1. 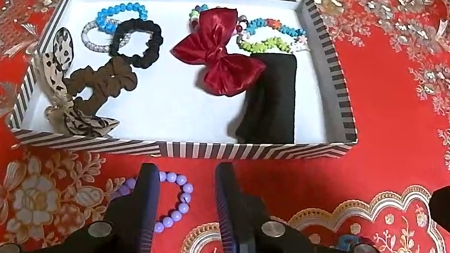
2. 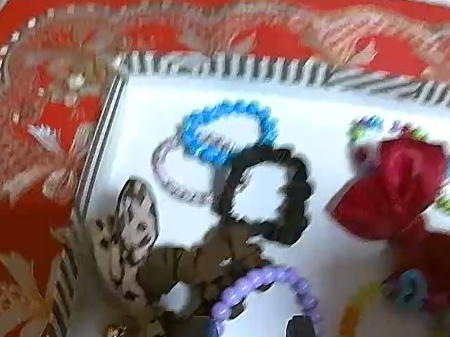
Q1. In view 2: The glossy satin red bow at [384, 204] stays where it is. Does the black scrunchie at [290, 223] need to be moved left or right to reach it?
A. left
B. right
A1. B.

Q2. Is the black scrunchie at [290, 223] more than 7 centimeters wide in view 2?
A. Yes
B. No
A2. B.

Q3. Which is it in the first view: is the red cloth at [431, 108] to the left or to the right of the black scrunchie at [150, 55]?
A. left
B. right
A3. B.

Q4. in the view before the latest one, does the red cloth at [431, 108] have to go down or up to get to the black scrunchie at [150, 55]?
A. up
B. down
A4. A.

